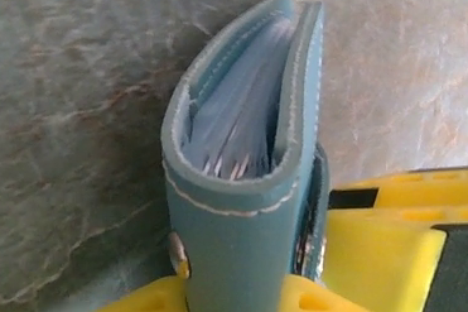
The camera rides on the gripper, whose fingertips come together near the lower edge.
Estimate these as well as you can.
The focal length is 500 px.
Prompt: Estimate the vertical offset, in the end effector's frame, from the end-effector axis to the card holder located at <246, 169>. Answer in metres.
Response: up by 0.029 meters

Prompt: Please report the distance between the lens and the card holder located at <246, 169>. Answer in metres.
Response: around 0.082 meters

